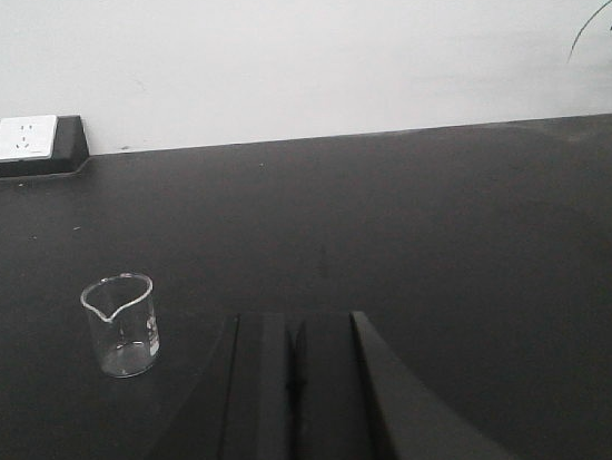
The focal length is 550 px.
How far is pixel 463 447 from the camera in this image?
0.249 feet

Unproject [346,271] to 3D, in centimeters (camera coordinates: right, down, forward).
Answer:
(3.8, 3.9, 52.6)

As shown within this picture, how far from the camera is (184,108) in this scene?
2.946 feet

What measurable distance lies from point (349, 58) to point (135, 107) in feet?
1.18

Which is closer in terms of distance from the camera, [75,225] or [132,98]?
[75,225]

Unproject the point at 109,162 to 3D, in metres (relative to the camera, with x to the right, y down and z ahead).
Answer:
(-0.312, -0.108, 0.870)

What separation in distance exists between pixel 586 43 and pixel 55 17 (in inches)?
34.35

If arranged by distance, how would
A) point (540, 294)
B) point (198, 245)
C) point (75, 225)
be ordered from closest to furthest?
point (540, 294)
point (198, 245)
point (75, 225)

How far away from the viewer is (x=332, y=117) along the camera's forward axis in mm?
947

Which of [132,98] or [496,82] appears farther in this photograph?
[496,82]

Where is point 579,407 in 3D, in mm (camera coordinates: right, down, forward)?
(171, 111, 358)

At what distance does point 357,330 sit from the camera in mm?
112

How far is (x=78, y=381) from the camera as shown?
0.39 metres

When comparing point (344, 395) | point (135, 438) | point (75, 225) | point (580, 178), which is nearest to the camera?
point (344, 395)

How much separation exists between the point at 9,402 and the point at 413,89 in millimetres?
776

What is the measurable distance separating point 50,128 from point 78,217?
0.850ft

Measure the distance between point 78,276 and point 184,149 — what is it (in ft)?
1.40

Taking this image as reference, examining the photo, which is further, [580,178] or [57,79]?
[57,79]

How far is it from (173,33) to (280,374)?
83.9 cm

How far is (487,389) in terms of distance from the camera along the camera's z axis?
375mm

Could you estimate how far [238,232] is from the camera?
61.5cm

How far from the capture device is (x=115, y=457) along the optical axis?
12.97 inches

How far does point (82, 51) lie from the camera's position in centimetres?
83.4
